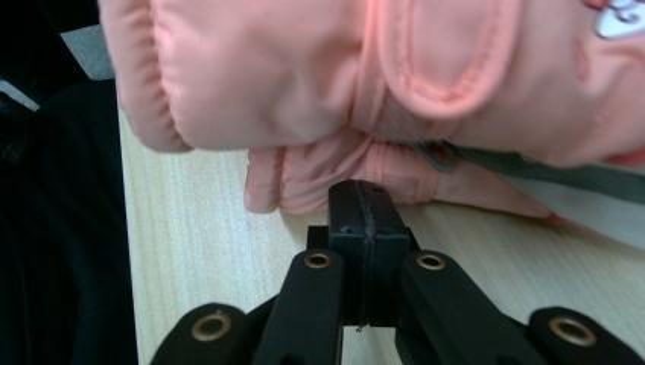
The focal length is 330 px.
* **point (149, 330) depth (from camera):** 5.0in
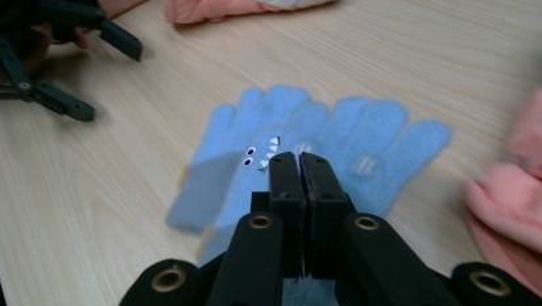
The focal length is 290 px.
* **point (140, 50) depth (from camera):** 11.0in
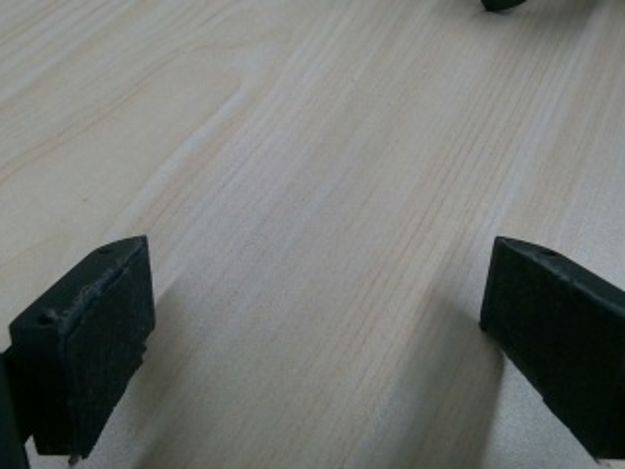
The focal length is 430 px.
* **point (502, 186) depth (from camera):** 5.0in
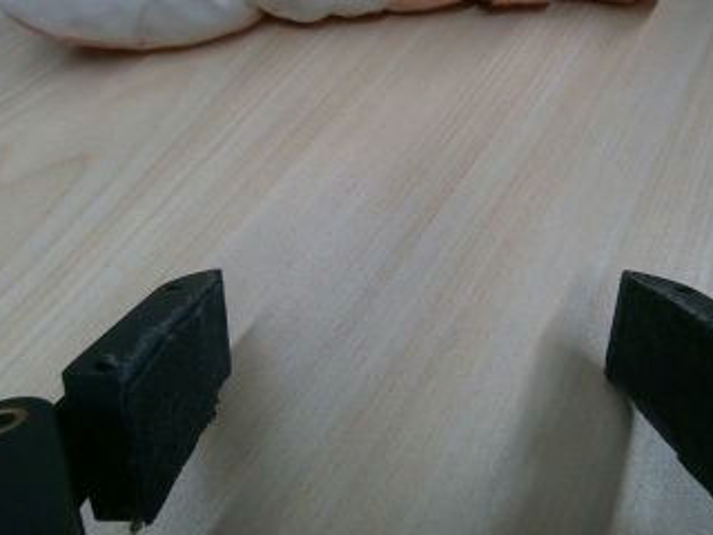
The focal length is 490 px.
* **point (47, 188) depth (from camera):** 5.1in
